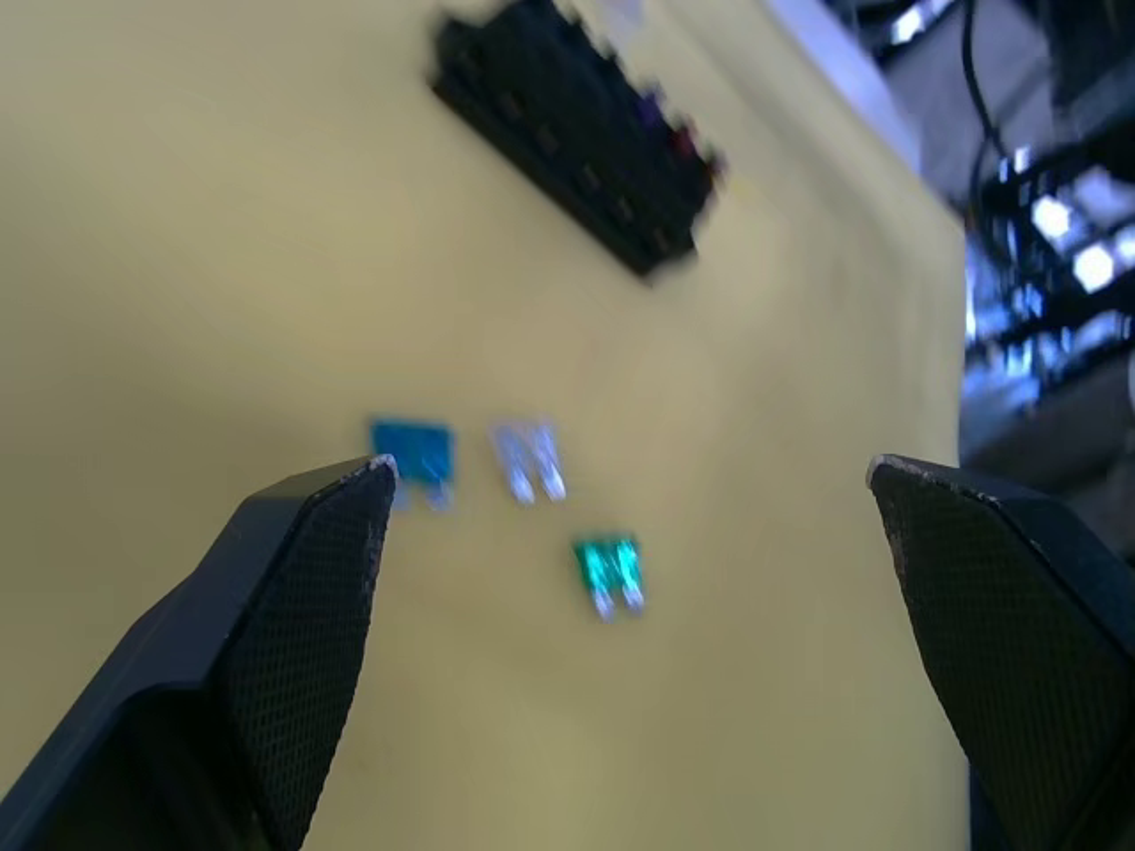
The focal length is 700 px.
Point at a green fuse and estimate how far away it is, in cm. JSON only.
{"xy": [609, 562], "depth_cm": 16.8}
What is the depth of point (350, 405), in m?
0.146
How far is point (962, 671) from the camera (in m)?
0.078
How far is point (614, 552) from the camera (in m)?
0.170
